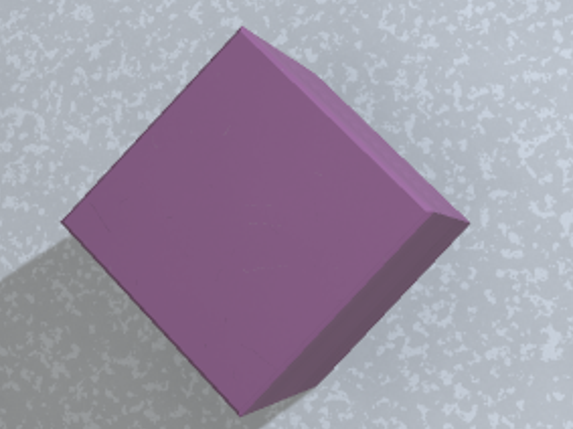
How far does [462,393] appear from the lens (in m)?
0.228

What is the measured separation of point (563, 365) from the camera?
0.725ft

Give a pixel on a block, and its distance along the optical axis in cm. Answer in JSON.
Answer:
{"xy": [262, 225], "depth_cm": 19.0}

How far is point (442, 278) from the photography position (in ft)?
0.755

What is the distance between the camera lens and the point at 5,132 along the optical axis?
266 mm

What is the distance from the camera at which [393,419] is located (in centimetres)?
23.2
